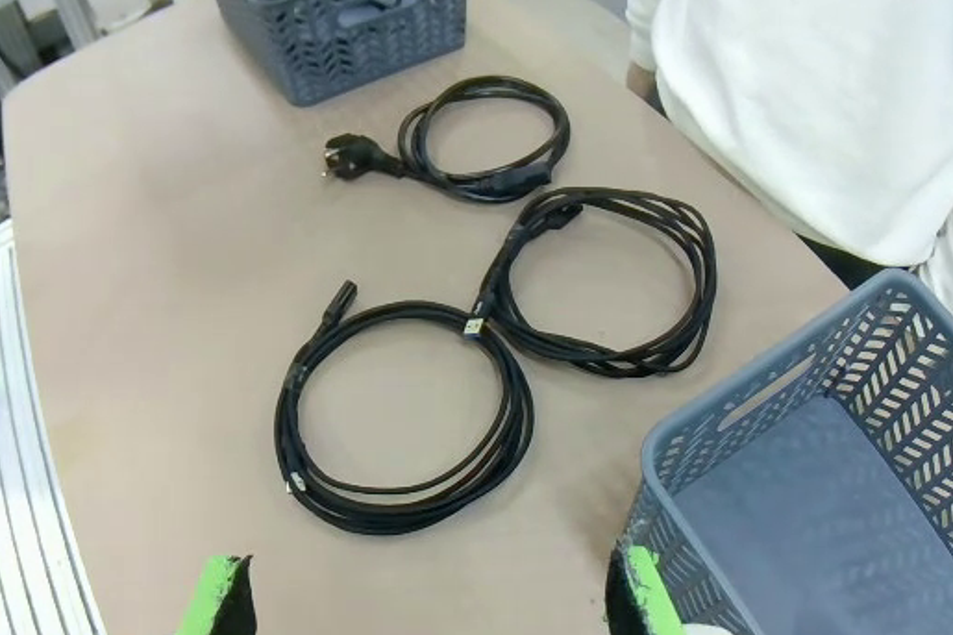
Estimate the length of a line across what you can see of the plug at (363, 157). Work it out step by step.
Actual size ~ 5.6 cm
Edge pixels: (324, 157), (391, 157)
Apparent size = 391 - 324 = 67 px
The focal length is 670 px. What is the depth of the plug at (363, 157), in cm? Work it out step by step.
Depth = focal length * actual size / apparent size = 670 * 5.6 / 67 = 56.0 cm
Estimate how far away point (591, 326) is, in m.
0.466
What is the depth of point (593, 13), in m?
2.642
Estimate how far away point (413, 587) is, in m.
0.383
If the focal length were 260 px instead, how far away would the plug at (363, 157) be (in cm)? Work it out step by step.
Depth = focal length * actual size / apparent size = 260 * 5.6 / 67 = 21.7 cm
